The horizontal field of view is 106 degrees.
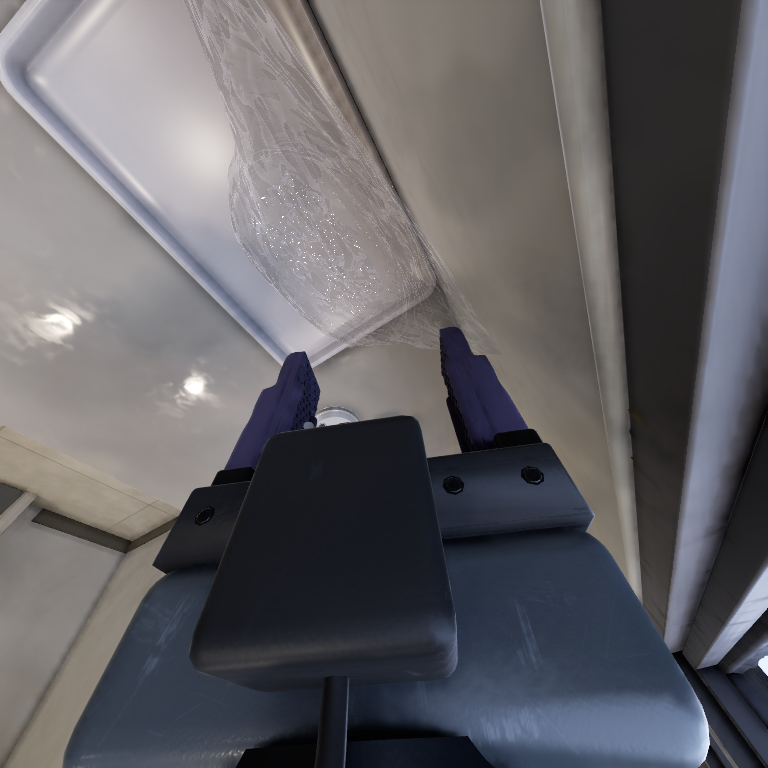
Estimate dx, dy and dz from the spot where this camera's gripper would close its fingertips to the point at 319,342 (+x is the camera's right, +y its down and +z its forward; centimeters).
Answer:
(-9.0, -4.8, 26.3)

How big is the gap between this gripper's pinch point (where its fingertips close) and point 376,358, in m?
0.296

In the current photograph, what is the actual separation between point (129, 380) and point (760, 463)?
59.3 cm

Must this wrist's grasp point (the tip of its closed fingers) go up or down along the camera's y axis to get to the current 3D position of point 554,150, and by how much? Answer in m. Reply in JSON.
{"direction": "up", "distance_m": 0.047}

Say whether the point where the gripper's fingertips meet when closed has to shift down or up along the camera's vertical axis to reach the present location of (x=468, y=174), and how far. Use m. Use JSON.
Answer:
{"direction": "up", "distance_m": 0.081}

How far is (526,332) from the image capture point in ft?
0.548

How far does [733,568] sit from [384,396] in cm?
40.2

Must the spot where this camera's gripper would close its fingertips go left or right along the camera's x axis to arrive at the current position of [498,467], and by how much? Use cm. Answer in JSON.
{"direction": "right", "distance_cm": 3.1}

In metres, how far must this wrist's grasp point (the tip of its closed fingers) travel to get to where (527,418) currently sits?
0.229

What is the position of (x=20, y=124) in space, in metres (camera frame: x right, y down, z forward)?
(-0.333, -0.238, 0.264)

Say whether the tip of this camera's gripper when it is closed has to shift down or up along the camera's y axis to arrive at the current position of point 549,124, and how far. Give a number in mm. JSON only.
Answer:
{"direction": "up", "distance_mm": 51}

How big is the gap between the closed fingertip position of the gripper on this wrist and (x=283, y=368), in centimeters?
4.8

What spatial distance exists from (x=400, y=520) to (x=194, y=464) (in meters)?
0.620

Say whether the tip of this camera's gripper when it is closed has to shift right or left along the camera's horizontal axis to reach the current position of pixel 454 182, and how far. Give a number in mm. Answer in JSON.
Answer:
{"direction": "right", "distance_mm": 41}

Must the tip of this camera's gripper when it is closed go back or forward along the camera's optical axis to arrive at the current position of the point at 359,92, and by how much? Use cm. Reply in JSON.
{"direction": "forward", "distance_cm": 8.6}

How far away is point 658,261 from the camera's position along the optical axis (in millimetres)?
66

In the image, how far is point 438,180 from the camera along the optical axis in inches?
6.74

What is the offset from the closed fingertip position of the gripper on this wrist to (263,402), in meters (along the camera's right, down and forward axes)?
(-0.046, 0.020, -0.037)

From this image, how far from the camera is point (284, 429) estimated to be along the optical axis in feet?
0.354

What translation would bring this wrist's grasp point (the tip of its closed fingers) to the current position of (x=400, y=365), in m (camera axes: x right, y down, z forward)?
(0.031, -0.018, 0.308)
